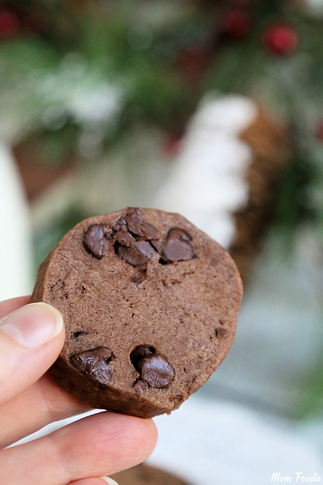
depth reading for the melted chocolate chip located at (94, 363):
0.164 meters.
point-to-point distance the melted chocolate chip located at (94, 363)–the red berry located at (281, 39):
0.175 meters.
point (272, 313) or the round cookie located at (140, 310) in front:
The round cookie located at (140, 310).
